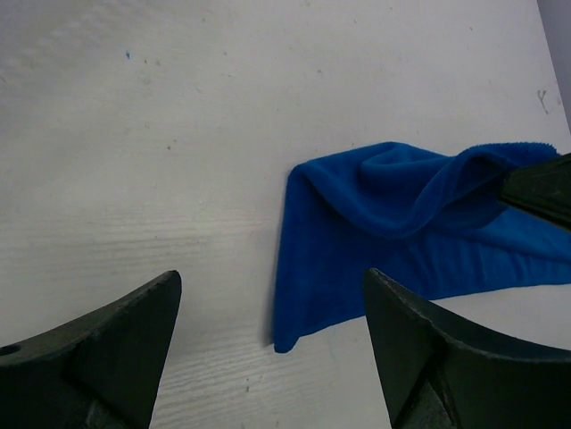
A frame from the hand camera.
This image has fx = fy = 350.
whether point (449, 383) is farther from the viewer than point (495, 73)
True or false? False
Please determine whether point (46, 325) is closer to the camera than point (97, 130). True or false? True
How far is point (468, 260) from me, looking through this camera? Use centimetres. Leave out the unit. 36.6
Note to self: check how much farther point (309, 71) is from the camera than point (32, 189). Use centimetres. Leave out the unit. 12.2
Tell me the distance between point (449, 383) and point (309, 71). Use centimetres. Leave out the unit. 27.8
